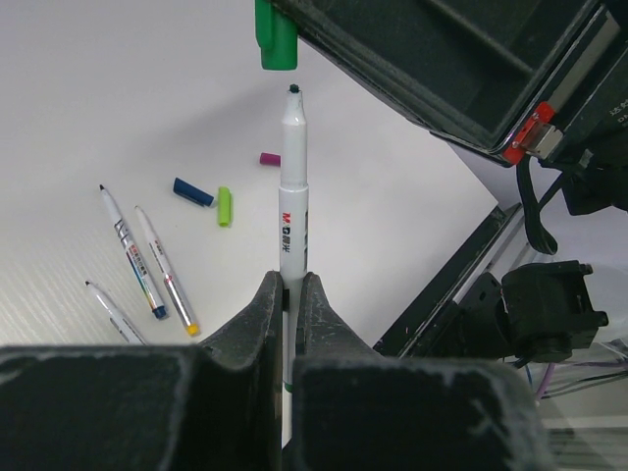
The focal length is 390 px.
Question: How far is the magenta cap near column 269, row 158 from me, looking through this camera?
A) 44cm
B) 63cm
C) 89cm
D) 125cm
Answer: A) 44cm

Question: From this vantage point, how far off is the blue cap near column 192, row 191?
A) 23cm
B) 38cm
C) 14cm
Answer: B) 38cm

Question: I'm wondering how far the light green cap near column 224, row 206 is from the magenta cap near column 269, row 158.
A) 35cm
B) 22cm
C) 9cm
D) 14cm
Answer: C) 9cm

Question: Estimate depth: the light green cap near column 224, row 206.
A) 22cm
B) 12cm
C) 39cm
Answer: C) 39cm

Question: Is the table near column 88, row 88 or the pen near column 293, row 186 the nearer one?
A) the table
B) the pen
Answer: B) the pen

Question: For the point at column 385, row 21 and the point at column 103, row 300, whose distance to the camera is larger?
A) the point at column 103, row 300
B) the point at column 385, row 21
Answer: A) the point at column 103, row 300

